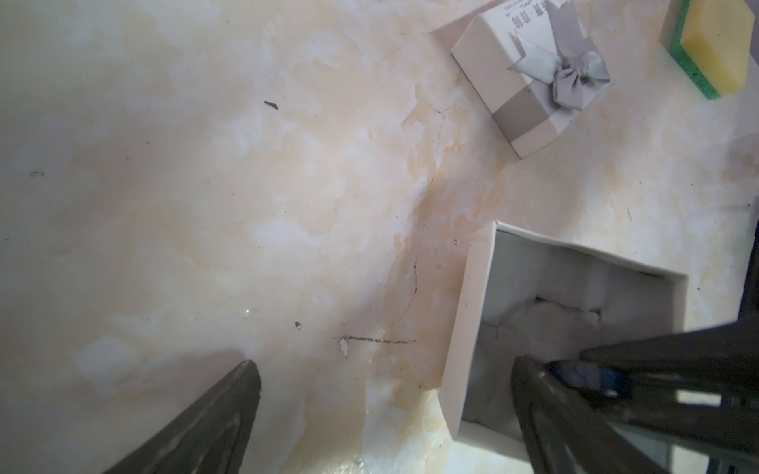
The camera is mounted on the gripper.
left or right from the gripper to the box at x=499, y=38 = right
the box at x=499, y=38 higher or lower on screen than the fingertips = higher
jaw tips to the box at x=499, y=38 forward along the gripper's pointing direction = 10.3 centimetres
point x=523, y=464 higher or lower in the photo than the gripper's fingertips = lower
